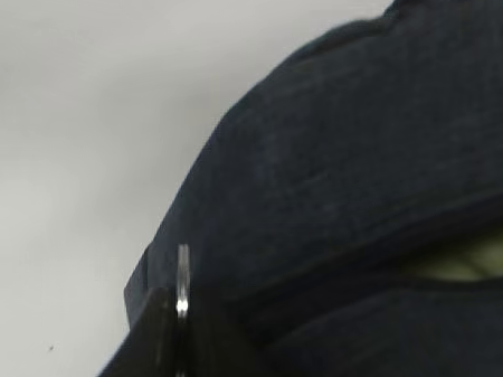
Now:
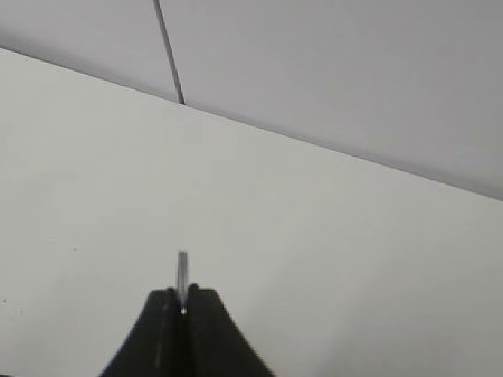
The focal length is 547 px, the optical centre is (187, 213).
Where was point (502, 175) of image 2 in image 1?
out of view
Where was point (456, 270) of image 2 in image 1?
out of view
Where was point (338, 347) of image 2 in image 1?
out of view
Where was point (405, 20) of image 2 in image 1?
out of view
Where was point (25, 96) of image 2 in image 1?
out of view
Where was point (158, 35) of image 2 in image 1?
out of view
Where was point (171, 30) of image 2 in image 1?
out of view
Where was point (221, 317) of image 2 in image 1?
on the gripper
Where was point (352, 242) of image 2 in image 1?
out of view
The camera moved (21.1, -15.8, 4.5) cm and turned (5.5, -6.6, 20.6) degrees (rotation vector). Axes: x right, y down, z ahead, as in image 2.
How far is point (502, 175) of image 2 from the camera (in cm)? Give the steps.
In image 1: out of view, so can't triangulate
Depth ~ 35.1 cm
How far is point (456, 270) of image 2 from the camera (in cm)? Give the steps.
In image 1: out of view, so can't triangulate
Depth ~ 32.5 cm
